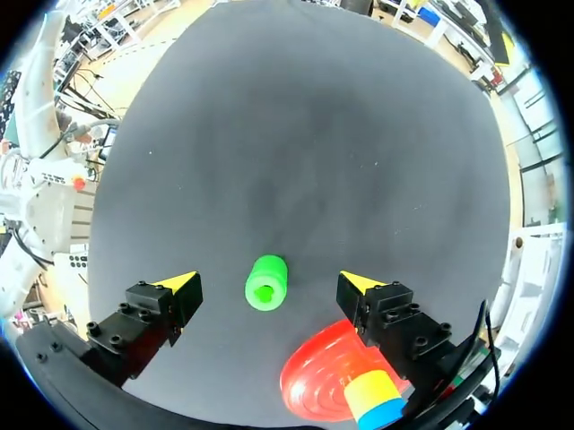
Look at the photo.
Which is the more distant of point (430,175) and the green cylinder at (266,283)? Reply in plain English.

Point (430,175) is deeper.

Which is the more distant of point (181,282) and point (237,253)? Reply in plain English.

Point (237,253) is deeper.

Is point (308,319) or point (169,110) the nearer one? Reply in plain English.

I'd say point (308,319).

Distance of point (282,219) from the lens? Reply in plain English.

Estimated at 149mm.

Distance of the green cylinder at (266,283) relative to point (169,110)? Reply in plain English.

About 204mm apart.

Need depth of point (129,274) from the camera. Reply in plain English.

Approximately 155mm.

